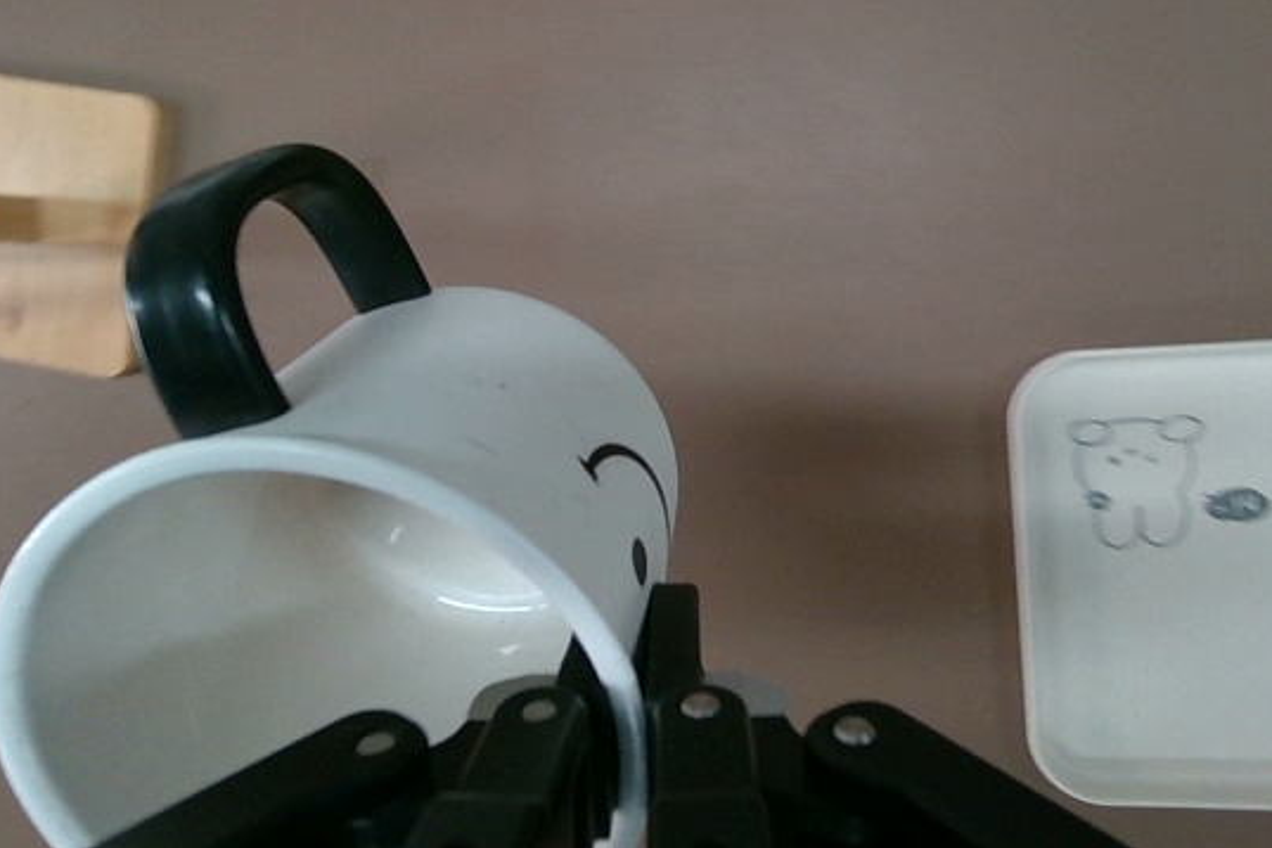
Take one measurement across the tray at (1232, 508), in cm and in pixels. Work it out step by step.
Physical size ~ 21.9 cm
Edge pixels: (1230, 344), (1230, 806)
Apparent size = 806 - 344 = 462 px
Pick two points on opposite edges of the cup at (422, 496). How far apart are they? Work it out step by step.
Physical size ~ 9.0 cm
Edge pixels: (70, 495), (674, 498)
Apparent size = sqrt((674 - 70)**2 + (498 - 495)**2) = 604 px
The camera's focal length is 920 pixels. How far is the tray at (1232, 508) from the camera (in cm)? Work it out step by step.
Distance = focal length * physical size / apparent size = 920 * 21.9 / 462 = 43.6 cm
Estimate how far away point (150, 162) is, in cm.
51.1
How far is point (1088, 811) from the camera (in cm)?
44.3
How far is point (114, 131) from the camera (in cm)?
51.3
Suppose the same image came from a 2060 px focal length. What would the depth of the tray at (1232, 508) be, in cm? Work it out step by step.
Distance = focal length * physical size / apparent size = 2060 * 21.9 / 462 = 97.6 cm
